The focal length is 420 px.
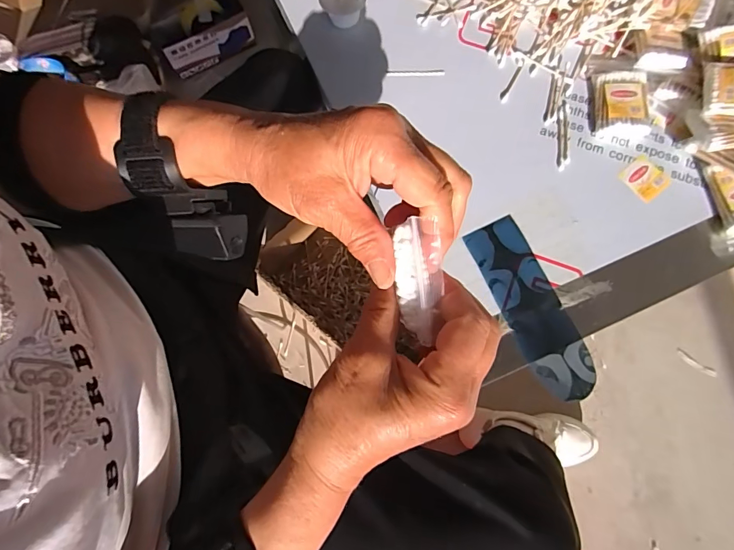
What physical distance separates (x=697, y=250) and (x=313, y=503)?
1.534 feet

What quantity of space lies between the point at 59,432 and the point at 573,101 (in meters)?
0.54

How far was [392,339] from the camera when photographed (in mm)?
218

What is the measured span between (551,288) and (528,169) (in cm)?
13.7

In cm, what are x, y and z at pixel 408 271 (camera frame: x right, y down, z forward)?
(2.2, -0.2, 22.5)

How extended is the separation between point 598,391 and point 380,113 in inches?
33.63

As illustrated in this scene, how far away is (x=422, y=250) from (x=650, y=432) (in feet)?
2.85

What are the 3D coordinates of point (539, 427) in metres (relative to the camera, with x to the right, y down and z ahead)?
(0.305, 0.269, 0.745)

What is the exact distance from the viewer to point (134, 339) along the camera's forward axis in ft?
0.87

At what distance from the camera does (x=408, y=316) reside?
8.93 inches

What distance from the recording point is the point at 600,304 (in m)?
0.43

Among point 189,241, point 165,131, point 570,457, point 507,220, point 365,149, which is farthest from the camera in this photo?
point 570,457

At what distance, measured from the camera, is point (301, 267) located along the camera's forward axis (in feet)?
2.92

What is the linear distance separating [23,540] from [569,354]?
1.382 ft

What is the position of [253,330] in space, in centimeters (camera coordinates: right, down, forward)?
(-12.5, 6.1, 46.5)

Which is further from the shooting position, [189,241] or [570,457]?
[570,457]

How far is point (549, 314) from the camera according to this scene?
43.1 cm

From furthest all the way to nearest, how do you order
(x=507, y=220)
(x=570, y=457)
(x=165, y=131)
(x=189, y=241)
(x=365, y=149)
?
(x=570, y=457), (x=507, y=220), (x=189, y=241), (x=165, y=131), (x=365, y=149)

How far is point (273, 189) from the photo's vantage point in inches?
8.43

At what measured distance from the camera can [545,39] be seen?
0.50 m

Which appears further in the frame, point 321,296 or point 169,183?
point 321,296

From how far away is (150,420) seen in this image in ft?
0.84
